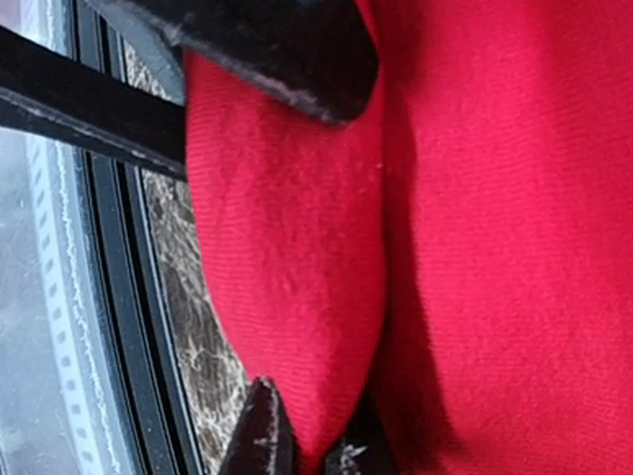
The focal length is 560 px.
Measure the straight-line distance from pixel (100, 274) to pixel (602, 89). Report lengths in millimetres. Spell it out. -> One hundred eighty millimetres.
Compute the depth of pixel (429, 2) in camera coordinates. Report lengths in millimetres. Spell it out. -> Seventy-two millimetres.
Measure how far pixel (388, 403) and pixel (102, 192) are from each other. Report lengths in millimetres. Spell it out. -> One hundred forty millimetres.
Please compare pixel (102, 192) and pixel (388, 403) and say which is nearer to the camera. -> Pixel (388, 403).
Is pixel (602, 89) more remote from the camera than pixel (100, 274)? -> No.
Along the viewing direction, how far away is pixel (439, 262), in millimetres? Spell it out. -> Seventy-three millimetres.
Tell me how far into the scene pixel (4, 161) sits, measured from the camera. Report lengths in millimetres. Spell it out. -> Three hundred thirteen millimetres.
